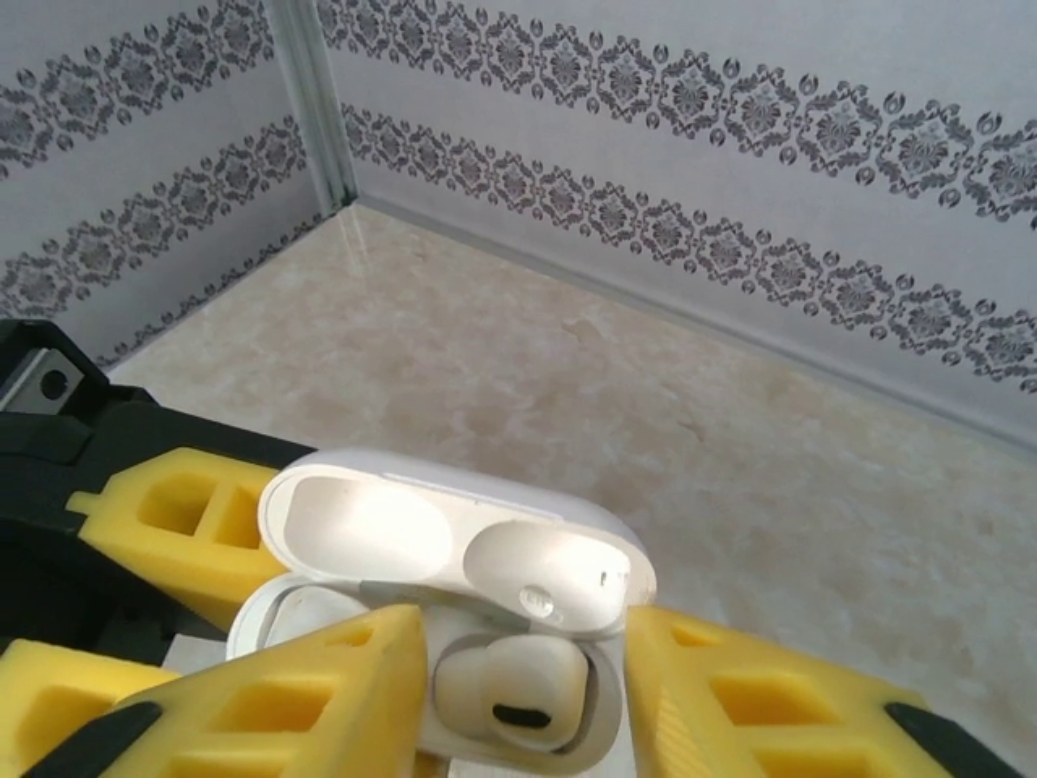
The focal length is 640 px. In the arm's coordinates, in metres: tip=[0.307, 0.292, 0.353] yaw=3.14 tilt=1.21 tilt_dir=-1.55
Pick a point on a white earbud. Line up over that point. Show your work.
White earbud: at (516, 689)
Where the gripper would land: (523, 636)
Error right in the image ≈ -0.002 m
Error up in the image ≈ -0.008 m
Image right, in the arm's axes = (cos(yaw), sin(yaw)) = (cos(3.14), sin(3.14)) = (-1.000, 0.002)
Image up, in the arm's axes = (-sin(yaw), cos(yaw)) = (-0.002, -1.000)
Move = error right * image right + error up * image up = -0.002 * (-1.000, 0.002) + (-0.008) * (-0.002, -1.000) = (0.002, 0.008) m
Target = tip + move = (0.307, 0.292) + (0.002, 0.008) = (0.309, 0.300) m
Distance to move = sqrt(0.002^2 + 0.008^2) = 0.008 m
Already lined up (within 0.02 m)? 0.008 < 0.02, so yes
